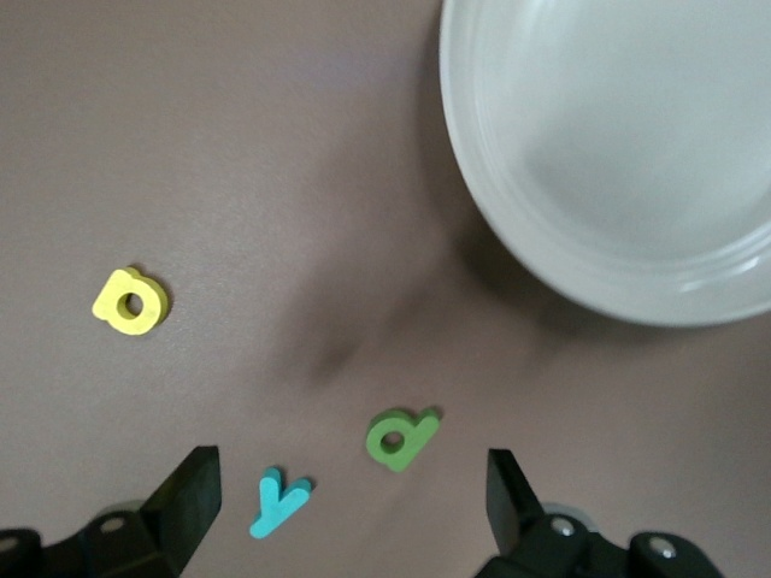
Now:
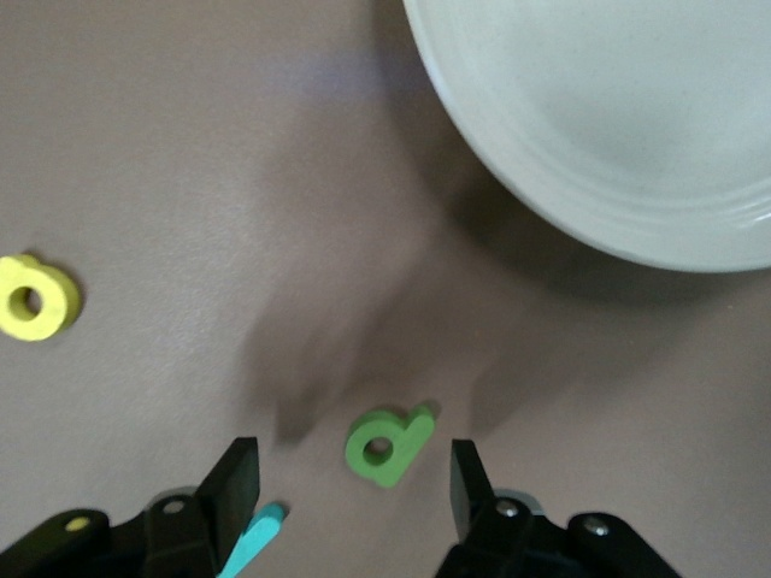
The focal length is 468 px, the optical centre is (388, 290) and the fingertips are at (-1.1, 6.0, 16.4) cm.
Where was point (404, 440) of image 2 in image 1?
[413, 435]
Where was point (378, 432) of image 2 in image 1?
[394, 428]
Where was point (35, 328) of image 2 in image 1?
[135, 325]
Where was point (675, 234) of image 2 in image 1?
[638, 291]
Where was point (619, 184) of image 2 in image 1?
[599, 248]
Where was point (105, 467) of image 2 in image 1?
[174, 436]
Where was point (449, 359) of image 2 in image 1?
[455, 373]
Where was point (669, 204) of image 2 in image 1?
[637, 266]
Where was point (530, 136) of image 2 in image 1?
[529, 203]
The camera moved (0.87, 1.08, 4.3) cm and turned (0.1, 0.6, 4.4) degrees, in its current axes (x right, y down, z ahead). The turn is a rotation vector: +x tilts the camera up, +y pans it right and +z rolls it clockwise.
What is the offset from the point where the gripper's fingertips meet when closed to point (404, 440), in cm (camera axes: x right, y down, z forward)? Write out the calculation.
In image 1: (413, 435)
Lens distortion: small, but the point shifts too little to triangulate reliably
Depth ≈ 16.8 cm
Right of the camera = (x - centre x) × depth / focal length = (404 - 388) × 16.8 / 468 = 0.6 cm
Down from the camera = (y - centre y) × depth / focal length = (440 - 290) × 16.8 / 468 = 5.4 cm
Offset = (right, down, depth) - fingertips = (0.6, 5.4, 16.8) - (-1.1, 6.0, 16.4) = (1.7, -0.6, 0.4) cm
Would the fingertips close on that exact spot? yes
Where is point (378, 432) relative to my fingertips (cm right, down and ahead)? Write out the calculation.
In image 1: (394, 428)
Lens distortion: small
Corrected for the turn = (394, 428) rotated by (-0.1, -0.6, -4.4) degrees = (400, 428)
Parallax in x = 400 - 378 = 22 px
Pixels from centre = 400 - 388 = 12 px
Depth = (focal length × move right - pixels from centre × move ahead) / parallax = (468 × 0.87 - 12 × 4.3) / 22 = (407.16 - 51.6) / 22 = 355.56 / 22 = 16.2 cm
Right of the camera = (x - centre x) × depth / focal length = (378 - 388) × 16.2 / 468 = -0.3 cm
Down from the camera = (y - centre y) × depth / focal length = (432 - 290) × 16.2 / 468 = 4.9 cm
Offset = (right, down, depth) - fingertips = (-0.3, 4.9, 16.2) - (-1.1, 6.0, 16.4) = (0.8, -1.1, -0.2) cm
Would the fingertips close on that exact spot? maybe
